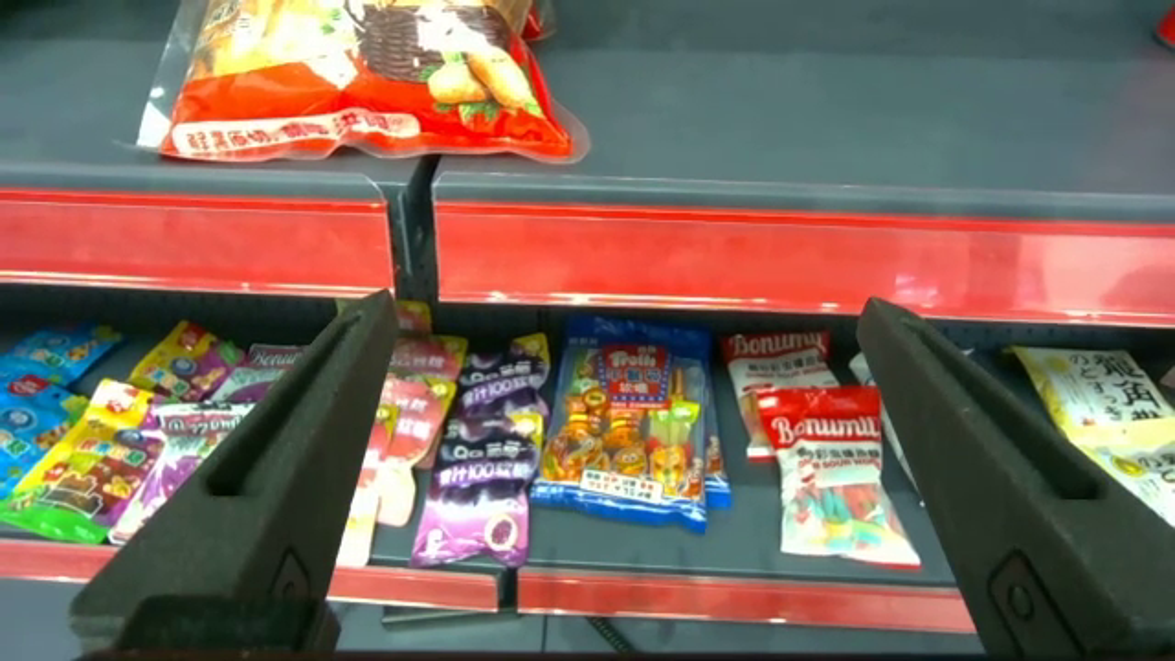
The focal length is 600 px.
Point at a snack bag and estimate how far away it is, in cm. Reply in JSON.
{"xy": [368, 74], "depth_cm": 24.3}
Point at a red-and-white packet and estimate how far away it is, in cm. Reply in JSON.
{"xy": [828, 467], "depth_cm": 46.9}
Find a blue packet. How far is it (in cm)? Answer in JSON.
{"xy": [632, 423], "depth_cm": 49.3}
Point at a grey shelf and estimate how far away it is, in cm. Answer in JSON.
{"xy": [772, 111], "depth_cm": 28.5}
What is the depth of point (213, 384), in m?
0.534
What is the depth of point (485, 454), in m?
0.483
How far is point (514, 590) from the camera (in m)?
0.455
